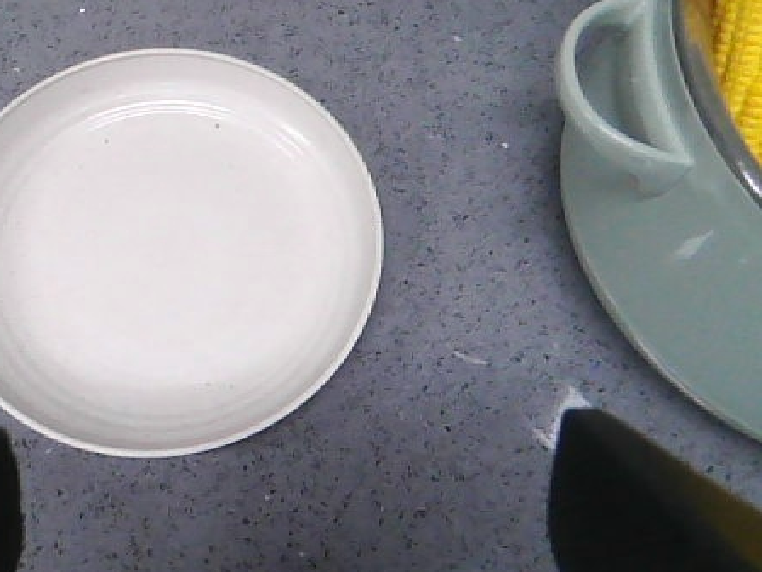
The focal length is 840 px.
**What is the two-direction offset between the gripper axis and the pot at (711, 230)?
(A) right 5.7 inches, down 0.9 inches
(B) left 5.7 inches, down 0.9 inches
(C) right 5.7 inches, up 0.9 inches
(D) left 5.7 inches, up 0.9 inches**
A

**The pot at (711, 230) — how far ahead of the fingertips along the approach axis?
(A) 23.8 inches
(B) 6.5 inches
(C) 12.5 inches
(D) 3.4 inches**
B

